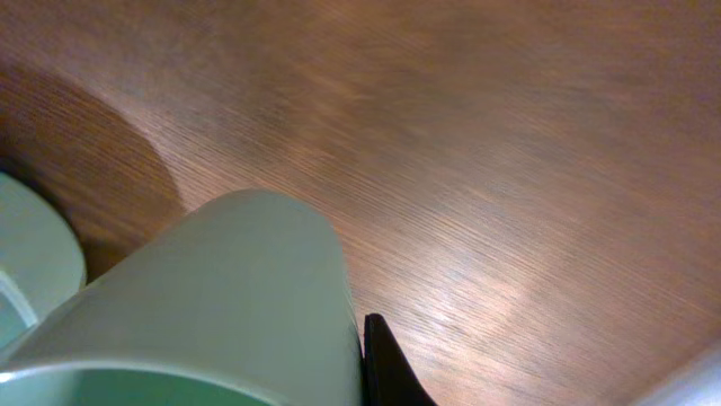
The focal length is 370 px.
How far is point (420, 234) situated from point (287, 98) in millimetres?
87

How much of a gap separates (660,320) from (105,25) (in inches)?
11.85

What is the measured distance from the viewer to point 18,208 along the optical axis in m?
0.16

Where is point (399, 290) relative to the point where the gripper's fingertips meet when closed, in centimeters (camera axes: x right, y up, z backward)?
(2.1, -1.2, -9.9)

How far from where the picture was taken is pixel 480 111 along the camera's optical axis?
0.493 ft

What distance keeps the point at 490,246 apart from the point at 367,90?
96 mm

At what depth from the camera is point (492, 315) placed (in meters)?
0.20

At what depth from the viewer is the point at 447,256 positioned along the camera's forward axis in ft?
0.60

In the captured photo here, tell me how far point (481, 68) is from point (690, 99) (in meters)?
0.09

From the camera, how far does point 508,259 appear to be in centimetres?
18.4

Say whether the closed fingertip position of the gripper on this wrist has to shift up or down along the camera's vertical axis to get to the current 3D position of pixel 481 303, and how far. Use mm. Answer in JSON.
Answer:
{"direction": "down", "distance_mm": 20}

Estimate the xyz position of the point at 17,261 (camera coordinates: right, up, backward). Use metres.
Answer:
(-0.139, -0.023, -0.146)

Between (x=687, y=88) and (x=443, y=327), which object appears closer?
(x=687, y=88)

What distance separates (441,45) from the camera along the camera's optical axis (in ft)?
0.46

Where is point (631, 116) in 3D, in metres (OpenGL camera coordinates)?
(0.111, 0.036, -0.149)

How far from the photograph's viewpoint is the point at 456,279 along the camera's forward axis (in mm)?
190

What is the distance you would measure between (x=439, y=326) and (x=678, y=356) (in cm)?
14.2

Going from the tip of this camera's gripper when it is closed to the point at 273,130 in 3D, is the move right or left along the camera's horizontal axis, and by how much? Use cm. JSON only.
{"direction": "left", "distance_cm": 3.7}

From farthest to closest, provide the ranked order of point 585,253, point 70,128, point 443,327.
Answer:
1. point 443,327
2. point 585,253
3. point 70,128

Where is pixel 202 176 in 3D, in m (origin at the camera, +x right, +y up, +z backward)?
(-0.073, 0.013, -0.168)

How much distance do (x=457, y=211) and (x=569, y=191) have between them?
5.1cm

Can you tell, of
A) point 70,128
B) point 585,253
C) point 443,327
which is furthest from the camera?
point 443,327

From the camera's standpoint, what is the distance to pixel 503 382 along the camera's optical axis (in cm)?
22.6

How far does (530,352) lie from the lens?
0.700 feet

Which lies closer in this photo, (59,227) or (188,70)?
(188,70)

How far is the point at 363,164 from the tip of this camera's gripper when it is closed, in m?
0.09

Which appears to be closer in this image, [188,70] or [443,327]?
[188,70]
